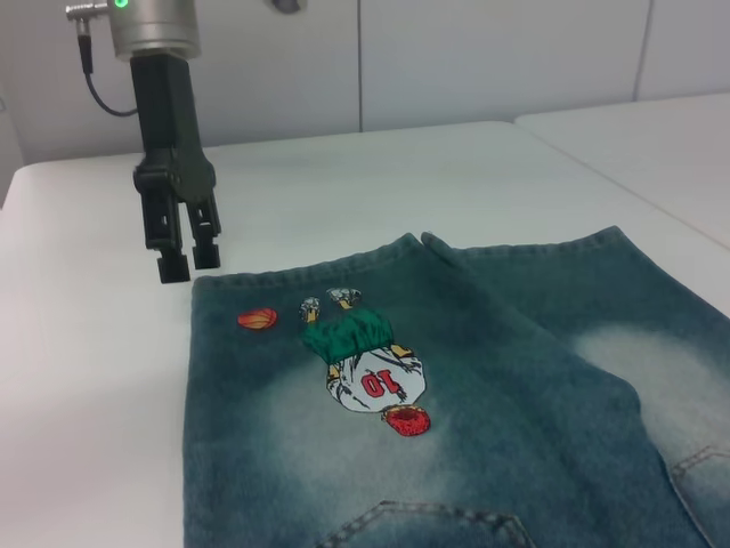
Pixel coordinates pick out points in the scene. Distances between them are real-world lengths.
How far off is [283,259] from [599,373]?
26.6 cm

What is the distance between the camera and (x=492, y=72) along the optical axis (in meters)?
0.876

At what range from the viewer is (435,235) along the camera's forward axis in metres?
0.577

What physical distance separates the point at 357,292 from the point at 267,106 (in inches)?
15.20

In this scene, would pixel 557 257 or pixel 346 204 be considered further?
pixel 346 204

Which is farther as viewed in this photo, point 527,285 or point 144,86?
point 527,285

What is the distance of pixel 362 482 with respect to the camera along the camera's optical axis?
358 millimetres

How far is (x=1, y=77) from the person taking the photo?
0.736 metres

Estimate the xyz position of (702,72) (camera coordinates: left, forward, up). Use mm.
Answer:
(-454, 961, 280)

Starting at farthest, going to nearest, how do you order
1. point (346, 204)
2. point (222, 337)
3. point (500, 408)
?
point (346, 204) > point (222, 337) > point (500, 408)

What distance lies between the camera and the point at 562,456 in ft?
1.217

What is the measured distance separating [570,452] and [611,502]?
35 mm

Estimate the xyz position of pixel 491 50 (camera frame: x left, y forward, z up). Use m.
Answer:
(-0.147, 0.861, 0.279)

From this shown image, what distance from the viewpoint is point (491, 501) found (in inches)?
13.69

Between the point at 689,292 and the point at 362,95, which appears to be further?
the point at 362,95

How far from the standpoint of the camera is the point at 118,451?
0.378 meters

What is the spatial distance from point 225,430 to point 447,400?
130 millimetres

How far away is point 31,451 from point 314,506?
16.1cm

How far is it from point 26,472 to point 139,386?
8.0 cm

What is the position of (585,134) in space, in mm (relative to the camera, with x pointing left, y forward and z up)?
(-258, 841, 171)

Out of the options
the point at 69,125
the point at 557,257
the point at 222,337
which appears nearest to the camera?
the point at 222,337

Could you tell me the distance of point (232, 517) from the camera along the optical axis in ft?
1.111

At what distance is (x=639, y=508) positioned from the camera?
33.9 cm
